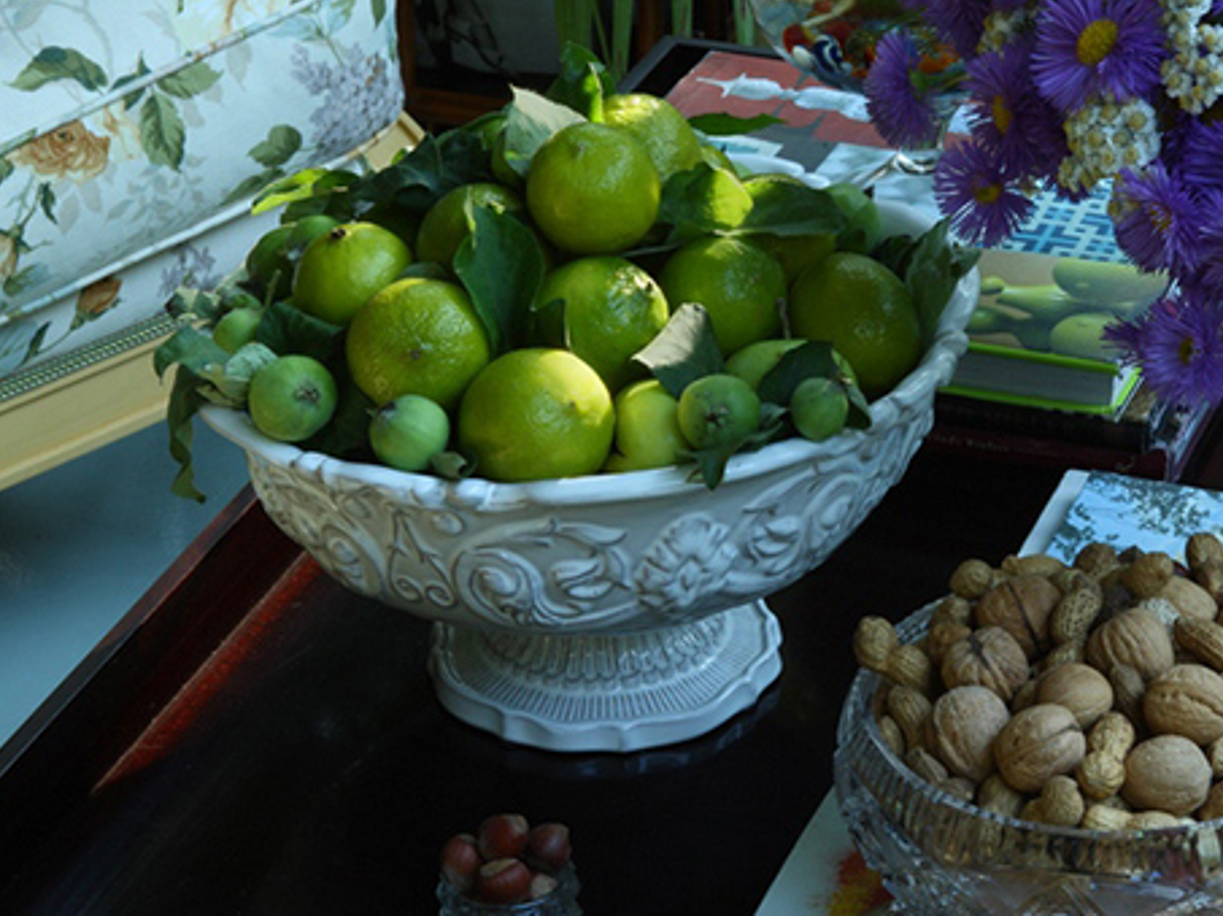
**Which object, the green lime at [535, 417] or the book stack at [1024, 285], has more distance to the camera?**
book stack

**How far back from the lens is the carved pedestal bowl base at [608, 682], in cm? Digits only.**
128.4

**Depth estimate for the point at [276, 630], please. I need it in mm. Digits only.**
1368

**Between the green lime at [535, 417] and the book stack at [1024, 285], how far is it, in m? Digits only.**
0.384

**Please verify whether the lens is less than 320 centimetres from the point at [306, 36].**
Yes

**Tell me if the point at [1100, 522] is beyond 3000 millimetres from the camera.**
No

